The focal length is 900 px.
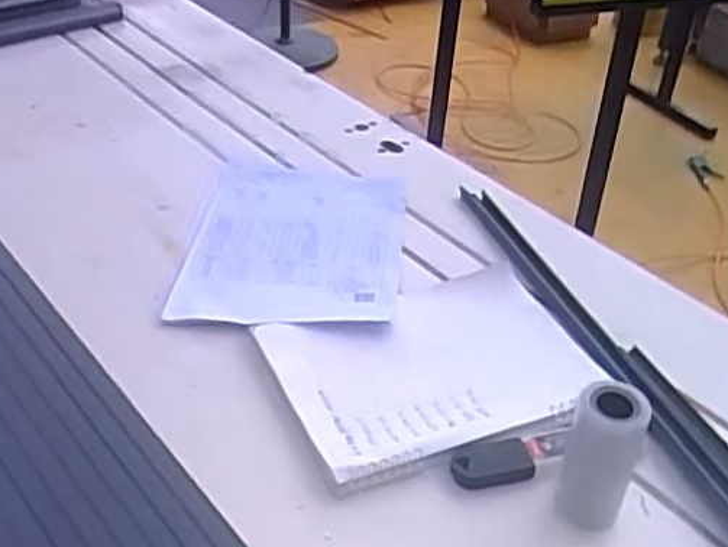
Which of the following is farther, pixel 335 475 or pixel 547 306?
pixel 547 306

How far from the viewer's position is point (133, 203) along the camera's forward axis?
985 millimetres

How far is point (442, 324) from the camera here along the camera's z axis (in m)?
0.815

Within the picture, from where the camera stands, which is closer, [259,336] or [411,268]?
[259,336]

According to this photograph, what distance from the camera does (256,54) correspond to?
1300 millimetres

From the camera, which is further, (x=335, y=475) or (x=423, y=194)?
(x=423, y=194)

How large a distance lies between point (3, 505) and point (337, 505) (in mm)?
234

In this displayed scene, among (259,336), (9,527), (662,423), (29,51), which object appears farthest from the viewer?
(29,51)

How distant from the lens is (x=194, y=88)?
1.204 m

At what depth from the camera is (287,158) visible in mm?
1062

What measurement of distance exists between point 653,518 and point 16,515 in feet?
1.486

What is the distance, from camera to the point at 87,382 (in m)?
0.720

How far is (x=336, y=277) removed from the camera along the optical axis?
0.870 meters

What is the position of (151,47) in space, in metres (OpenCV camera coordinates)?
(-0.311, -0.331, 1.320)

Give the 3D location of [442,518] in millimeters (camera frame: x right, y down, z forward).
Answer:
(57, 177, 645)

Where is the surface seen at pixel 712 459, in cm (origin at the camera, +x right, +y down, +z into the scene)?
(27.5, 14.6, 69.8)

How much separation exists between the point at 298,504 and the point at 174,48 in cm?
86.6

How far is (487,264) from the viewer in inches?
34.83

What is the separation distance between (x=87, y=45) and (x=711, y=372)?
37.23 inches

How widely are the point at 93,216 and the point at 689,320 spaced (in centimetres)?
61.9

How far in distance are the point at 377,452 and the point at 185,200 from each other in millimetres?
433

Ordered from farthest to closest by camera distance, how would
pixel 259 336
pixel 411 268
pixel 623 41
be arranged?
1. pixel 623 41
2. pixel 411 268
3. pixel 259 336

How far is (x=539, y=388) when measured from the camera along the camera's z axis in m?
0.733
